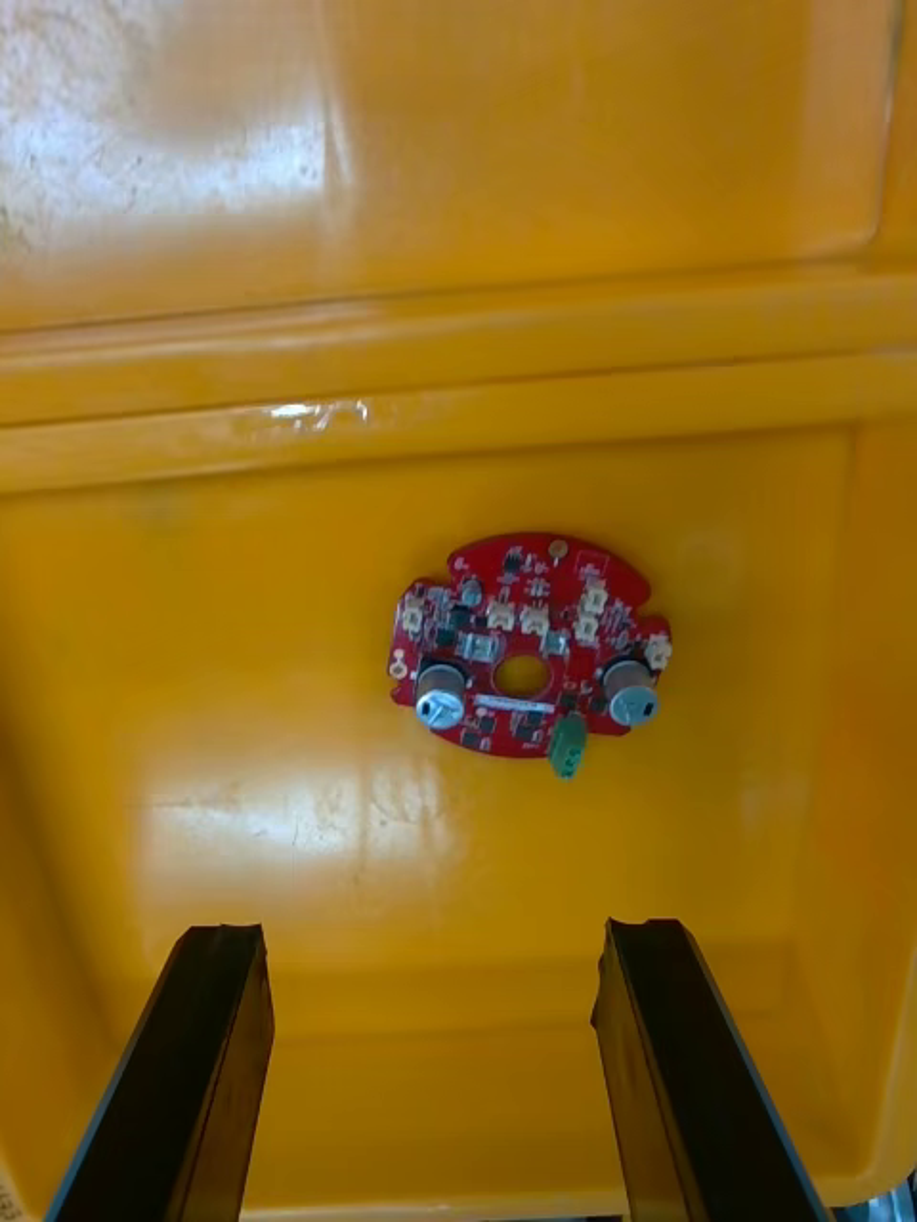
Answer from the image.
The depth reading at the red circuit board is 24.8 centimetres.
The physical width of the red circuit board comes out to 8.8 centimetres.
